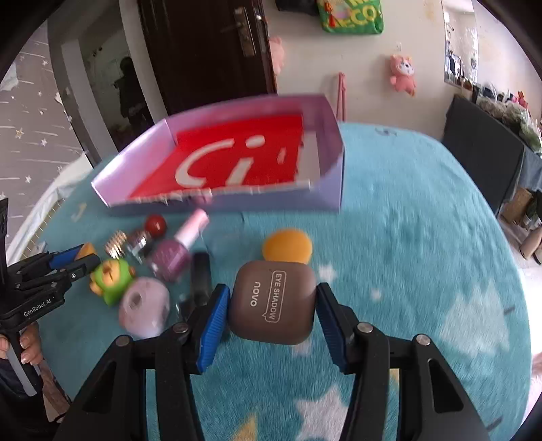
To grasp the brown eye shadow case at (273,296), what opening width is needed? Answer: 45 millimetres.
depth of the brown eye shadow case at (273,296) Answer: 107 millimetres.
